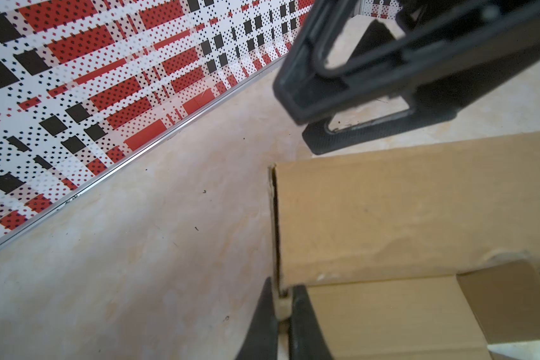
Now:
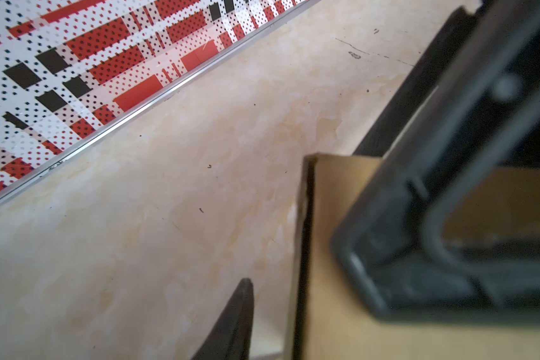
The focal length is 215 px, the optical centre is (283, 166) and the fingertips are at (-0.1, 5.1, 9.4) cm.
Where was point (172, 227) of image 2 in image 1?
[171, 244]
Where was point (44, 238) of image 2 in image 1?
[60, 260]
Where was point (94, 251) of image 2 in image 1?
[103, 268]
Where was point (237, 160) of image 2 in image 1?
[227, 184]
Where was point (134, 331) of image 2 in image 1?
[135, 334]
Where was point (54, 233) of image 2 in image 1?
[69, 255]
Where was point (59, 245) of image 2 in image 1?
[72, 265]
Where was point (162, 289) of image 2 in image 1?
[161, 297]
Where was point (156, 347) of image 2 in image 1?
[154, 347]
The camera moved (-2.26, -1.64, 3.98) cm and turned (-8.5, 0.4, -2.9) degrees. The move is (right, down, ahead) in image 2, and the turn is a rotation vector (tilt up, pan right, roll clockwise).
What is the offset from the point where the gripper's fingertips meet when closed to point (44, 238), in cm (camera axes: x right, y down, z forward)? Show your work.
Match in image 1: (60, 260)
Lens distortion: small, but non-square pixels can throw off triangulation
Depth by eye ≈ 20.6 cm
Right of the camera ≈ -23.0 cm
Down from the camera ≈ 6.4 cm
Offset = (right, down, depth) − fingertips = (-23.0, 6.4, 20.6) − (-0.1, 5.1, 9.4) = (-22.9, 1.3, 11.2) cm
If I closed now, would that point be between the fingertips? no
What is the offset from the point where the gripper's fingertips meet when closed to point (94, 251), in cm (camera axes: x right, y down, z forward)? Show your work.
Match in image 1: (103, 268)
Lens distortion: small, but non-square pixels can throw off triangulation
Depth by eye ≈ 19.7 cm
Right of the camera ≈ -17.4 cm
Down from the camera ≈ 7.3 cm
Offset = (right, down, depth) − fingertips = (-17.4, 7.3, 19.7) − (-0.1, 5.1, 9.4) = (-17.3, 2.2, 10.3) cm
If I closed now, would that point be between the fingertips? no
